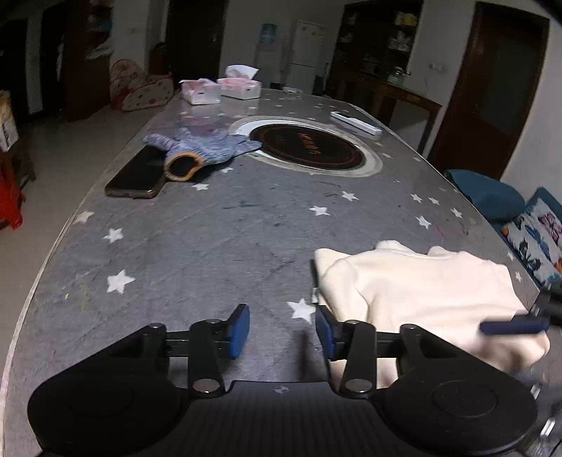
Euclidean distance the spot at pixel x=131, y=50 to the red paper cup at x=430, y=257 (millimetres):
No red paper cup visible.
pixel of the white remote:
x=355, y=121
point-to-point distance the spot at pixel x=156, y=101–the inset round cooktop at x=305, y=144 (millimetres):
3049
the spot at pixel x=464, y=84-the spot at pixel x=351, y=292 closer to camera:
spot at pixel x=351, y=292
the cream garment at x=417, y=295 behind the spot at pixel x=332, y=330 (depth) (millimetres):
105
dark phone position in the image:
x=137, y=172
